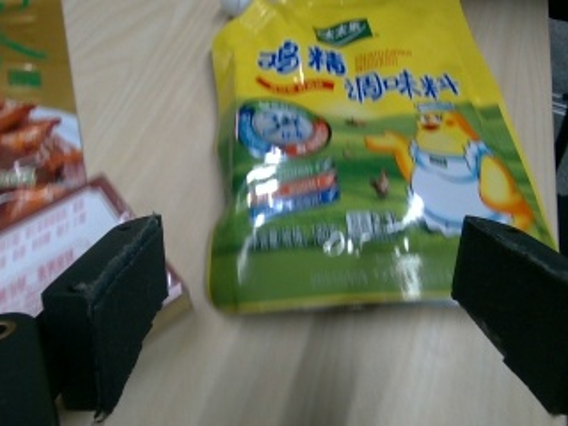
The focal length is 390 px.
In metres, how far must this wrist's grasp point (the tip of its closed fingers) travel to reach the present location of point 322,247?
0.033

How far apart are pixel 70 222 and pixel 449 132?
0.538 feet

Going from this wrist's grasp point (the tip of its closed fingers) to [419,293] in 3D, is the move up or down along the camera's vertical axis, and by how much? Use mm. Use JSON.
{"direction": "down", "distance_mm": 23}

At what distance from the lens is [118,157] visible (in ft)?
0.583

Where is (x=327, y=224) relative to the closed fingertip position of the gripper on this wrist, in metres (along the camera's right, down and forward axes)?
(0.009, -0.003, 0.036)

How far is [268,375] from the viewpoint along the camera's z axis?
5.31 inches

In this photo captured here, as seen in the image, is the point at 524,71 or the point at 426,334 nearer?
the point at 426,334

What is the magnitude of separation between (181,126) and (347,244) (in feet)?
0.333

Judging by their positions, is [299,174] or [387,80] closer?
[299,174]

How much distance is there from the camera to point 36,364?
52mm

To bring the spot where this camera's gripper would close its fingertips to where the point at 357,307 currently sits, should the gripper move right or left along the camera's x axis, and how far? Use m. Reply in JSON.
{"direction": "right", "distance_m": 0.021}

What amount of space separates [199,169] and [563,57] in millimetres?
1545

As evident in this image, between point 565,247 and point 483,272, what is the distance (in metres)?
0.238

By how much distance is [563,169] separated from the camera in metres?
1.037

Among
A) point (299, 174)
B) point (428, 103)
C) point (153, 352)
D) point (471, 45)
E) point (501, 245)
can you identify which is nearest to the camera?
point (501, 245)

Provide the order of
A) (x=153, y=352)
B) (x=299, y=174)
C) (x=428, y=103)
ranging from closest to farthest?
1. (x=153, y=352)
2. (x=299, y=174)
3. (x=428, y=103)

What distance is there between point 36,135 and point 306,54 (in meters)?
0.138

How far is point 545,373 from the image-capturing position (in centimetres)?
6.8

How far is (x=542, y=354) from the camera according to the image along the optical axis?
69 millimetres

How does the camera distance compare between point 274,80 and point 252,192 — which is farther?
point 274,80

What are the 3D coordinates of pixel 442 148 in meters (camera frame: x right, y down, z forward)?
(0.071, -0.029, 0.174)

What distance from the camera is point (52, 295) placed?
6.0 centimetres

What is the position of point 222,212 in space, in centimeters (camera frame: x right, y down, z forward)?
(-2.7, 0.0, 16.7)

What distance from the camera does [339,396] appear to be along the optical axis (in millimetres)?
133

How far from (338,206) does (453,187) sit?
5.2 cm

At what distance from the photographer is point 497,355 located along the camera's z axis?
0.145 metres

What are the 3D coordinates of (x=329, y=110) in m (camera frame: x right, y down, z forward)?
(0.021, -0.048, 0.180)
